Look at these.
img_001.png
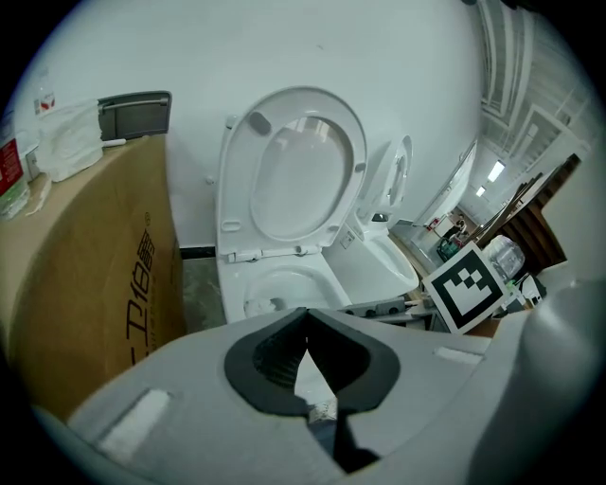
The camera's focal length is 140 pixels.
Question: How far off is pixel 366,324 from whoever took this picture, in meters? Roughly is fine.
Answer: 0.08 metres

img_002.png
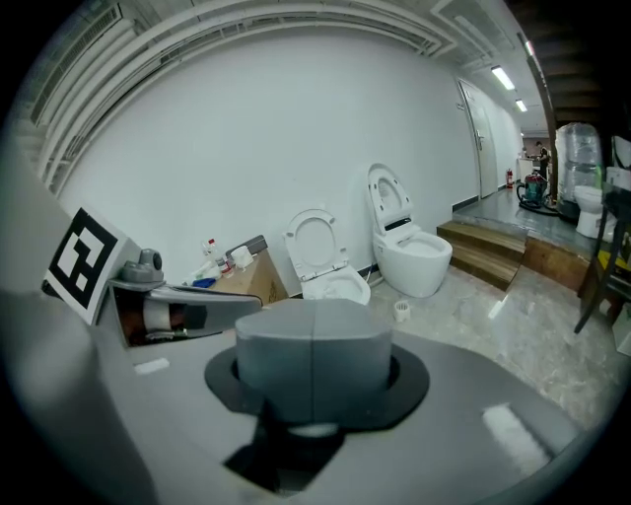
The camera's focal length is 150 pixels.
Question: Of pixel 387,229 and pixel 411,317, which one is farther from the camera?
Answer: pixel 387,229

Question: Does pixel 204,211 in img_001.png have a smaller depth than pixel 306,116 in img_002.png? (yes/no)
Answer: yes

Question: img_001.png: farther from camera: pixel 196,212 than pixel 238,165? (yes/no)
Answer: yes

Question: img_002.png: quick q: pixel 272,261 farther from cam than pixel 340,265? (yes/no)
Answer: yes

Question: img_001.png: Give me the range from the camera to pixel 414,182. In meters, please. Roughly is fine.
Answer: 1.20 metres

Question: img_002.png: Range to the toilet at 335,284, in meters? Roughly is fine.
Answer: 0.96 metres

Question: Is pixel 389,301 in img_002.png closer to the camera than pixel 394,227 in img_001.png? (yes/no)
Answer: yes

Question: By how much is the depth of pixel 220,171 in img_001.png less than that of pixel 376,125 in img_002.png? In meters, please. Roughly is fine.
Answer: 0.84 metres

